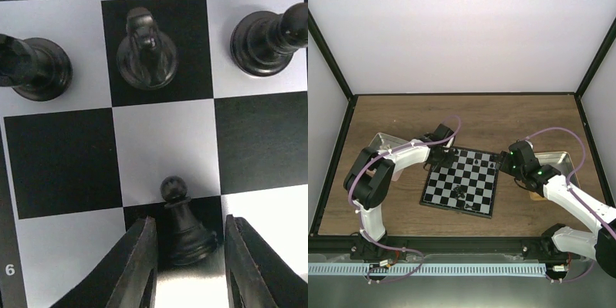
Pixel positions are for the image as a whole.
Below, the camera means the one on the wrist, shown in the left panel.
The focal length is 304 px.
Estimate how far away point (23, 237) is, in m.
0.093
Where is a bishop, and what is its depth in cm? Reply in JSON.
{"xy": [275, 38], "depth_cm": 7.4}
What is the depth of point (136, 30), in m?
0.062
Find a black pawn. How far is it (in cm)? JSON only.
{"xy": [181, 221], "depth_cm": 9.3}
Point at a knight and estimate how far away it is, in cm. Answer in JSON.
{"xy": [145, 50], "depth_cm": 6.4}
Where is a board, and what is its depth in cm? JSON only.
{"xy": [265, 142], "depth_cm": 9.9}
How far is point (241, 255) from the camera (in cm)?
6.9
